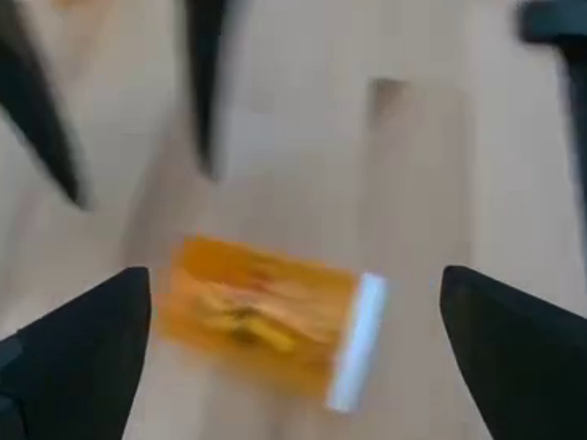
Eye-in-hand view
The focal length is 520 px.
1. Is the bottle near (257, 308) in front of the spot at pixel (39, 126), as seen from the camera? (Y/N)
N
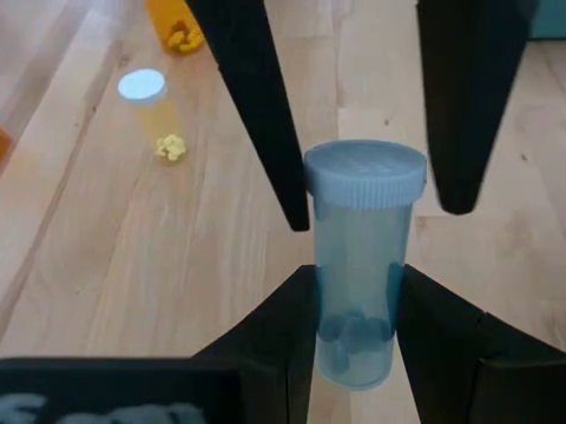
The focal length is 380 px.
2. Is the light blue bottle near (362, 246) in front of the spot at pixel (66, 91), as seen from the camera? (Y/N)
Y
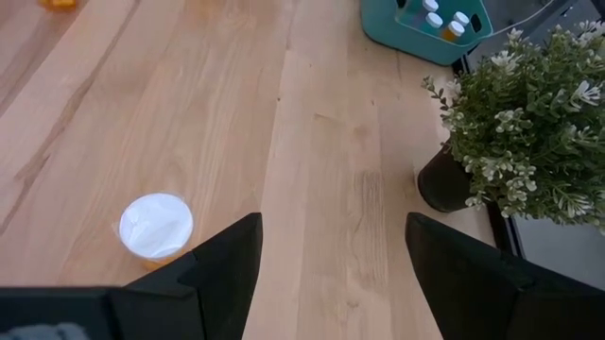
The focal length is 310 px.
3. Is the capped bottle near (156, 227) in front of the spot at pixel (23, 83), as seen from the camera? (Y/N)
Y
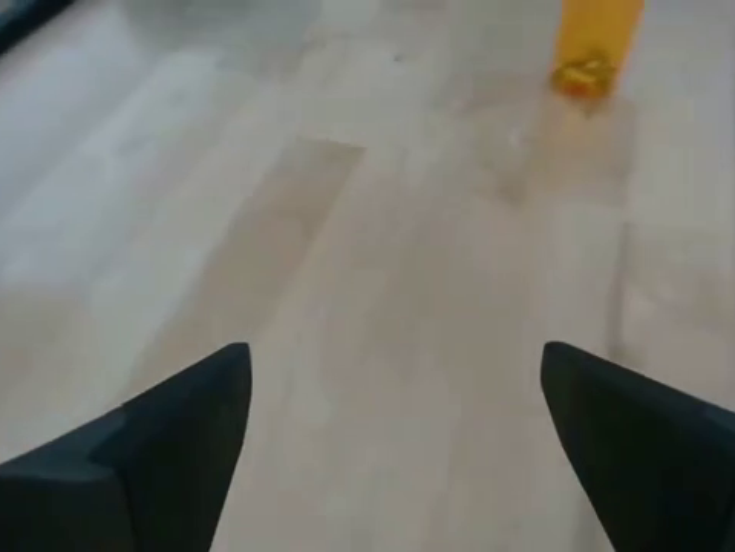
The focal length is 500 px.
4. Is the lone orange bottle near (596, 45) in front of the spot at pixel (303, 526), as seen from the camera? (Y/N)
N
